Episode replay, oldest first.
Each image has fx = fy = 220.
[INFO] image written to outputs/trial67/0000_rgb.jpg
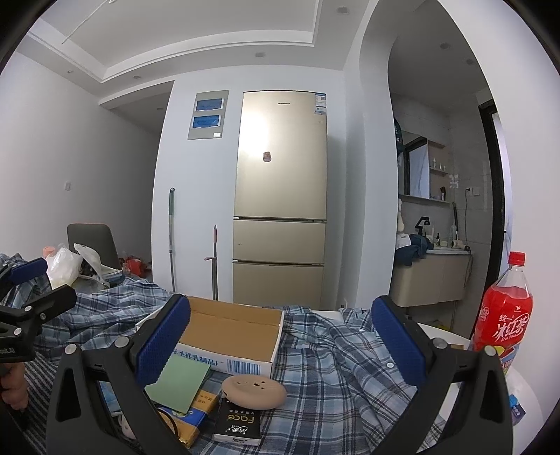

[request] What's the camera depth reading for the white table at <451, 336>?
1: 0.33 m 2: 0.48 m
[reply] 1: 0.33 m
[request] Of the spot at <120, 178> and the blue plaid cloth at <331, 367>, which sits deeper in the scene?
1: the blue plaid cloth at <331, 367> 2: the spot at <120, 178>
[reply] 2: the spot at <120, 178>
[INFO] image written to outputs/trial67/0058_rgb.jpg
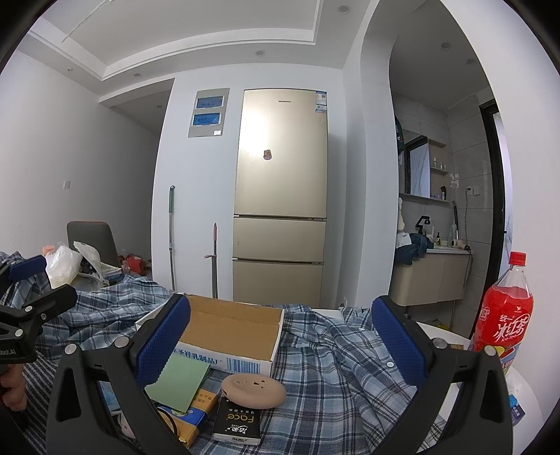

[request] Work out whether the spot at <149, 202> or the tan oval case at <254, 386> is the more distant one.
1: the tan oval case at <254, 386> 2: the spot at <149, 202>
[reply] 2: the spot at <149, 202>
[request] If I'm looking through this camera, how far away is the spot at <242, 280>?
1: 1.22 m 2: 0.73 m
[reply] 1: 1.22 m
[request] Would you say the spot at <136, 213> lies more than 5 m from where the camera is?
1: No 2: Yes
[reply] 1: No
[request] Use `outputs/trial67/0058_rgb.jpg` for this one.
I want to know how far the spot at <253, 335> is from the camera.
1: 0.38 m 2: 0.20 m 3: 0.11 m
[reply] 1: 0.38 m
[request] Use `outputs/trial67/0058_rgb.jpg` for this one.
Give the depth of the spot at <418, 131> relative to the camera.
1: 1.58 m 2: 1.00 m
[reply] 1: 1.58 m
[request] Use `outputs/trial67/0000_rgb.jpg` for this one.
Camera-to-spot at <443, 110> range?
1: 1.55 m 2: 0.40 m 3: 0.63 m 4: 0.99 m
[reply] 1: 1.55 m
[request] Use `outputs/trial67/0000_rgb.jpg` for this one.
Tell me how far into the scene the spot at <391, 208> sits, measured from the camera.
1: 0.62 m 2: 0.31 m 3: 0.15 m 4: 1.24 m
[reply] 4: 1.24 m
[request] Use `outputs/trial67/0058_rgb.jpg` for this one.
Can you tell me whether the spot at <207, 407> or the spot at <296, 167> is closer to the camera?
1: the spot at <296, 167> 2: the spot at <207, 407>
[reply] 2: the spot at <207, 407>
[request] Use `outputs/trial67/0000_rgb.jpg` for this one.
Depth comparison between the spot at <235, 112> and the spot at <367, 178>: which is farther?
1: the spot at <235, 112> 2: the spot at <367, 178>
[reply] 1: the spot at <235, 112>
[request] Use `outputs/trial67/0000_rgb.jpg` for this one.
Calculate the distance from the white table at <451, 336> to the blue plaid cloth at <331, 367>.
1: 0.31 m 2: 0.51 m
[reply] 1: 0.31 m
